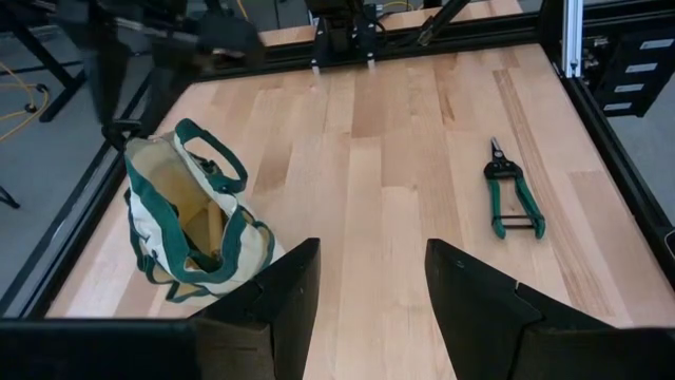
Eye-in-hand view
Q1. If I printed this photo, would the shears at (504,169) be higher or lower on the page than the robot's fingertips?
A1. Higher

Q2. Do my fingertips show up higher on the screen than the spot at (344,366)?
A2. Yes

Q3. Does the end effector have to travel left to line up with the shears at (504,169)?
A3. No

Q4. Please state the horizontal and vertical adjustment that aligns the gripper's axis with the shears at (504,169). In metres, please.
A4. Right 0.20 m, then down 0.07 m

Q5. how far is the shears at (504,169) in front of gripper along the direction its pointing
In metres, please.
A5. 0.33 m

